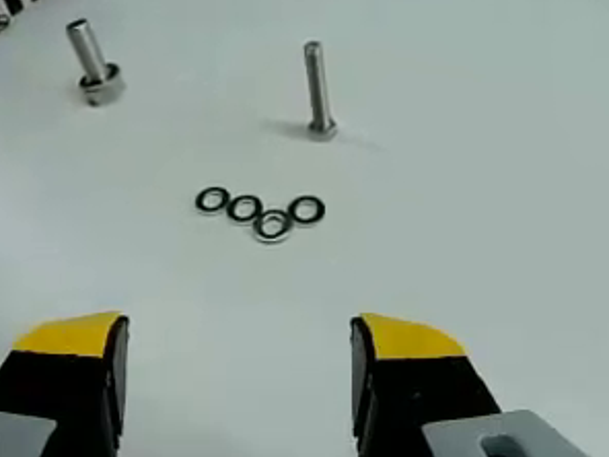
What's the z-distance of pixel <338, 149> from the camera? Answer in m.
The camera is 0.252 meters from pixel <338, 149>.

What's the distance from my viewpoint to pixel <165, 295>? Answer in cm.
Approximately 20.3 centimeters.

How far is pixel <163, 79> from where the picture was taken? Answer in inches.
It's 12.7 inches away.

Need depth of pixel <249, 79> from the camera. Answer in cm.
Approximately 30.7 centimeters.

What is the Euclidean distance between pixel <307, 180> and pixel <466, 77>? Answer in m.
That's roughly 0.142 meters.

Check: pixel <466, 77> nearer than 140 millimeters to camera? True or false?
false

